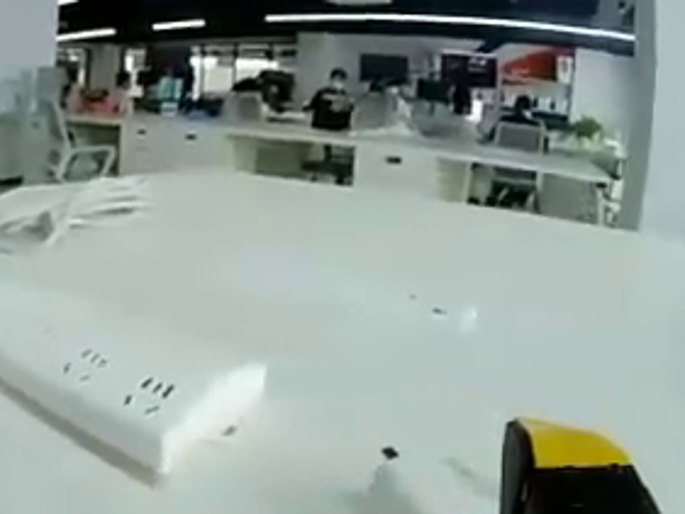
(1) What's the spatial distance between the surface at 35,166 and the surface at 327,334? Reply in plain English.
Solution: distance from the surface at 35,166 to the surface at 327,334 is roughly 3.73 m
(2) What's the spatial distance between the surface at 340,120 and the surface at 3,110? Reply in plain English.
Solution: distance from the surface at 340,120 to the surface at 3,110 is roughly 3.06 m
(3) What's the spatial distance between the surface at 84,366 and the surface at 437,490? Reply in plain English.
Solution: distance from the surface at 84,366 to the surface at 437,490 is roughly 0.18 m
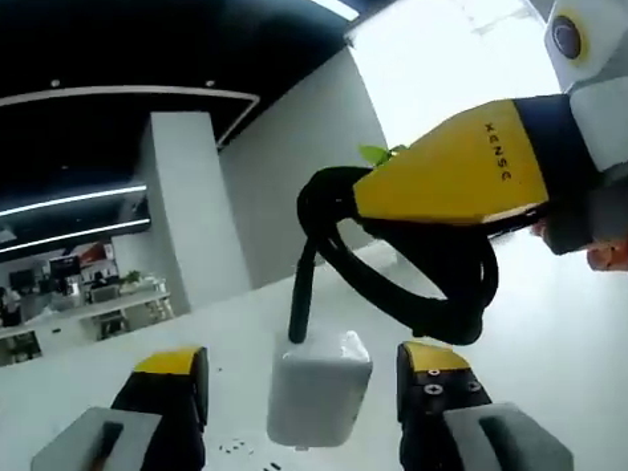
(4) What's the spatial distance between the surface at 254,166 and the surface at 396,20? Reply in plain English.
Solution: distance from the surface at 254,166 to the surface at 396,20 is roughly 2.44 m
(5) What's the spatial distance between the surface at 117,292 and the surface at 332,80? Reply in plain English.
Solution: distance from the surface at 117,292 to the surface at 332,80 is roughly 3.69 m
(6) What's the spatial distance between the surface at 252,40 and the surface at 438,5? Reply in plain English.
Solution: distance from the surface at 252,40 to the surface at 438,5 is roughly 1.69 m
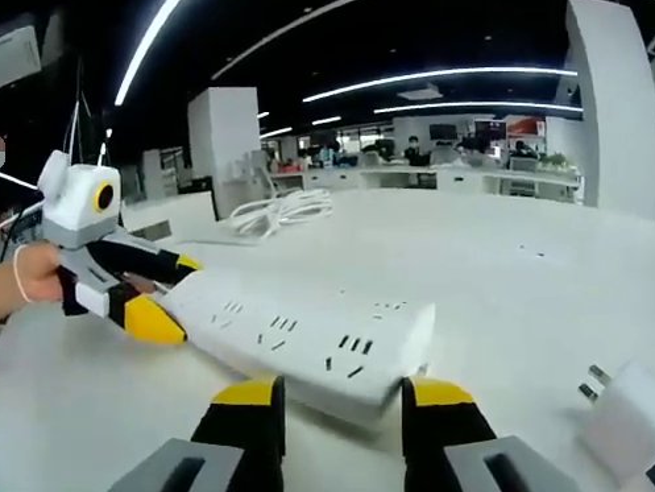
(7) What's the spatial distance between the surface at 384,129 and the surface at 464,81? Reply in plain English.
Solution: distance from the surface at 384,129 to the surface at 464,81 is roughly 1.89 m
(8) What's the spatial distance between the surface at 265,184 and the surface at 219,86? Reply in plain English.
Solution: distance from the surface at 265,184 to the surface at 219,86 is roughly 2.56 m
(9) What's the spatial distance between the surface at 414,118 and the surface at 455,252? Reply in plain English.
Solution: distance from the surface at 414,118 to the surface at 455,252 is roughly 5.36 m
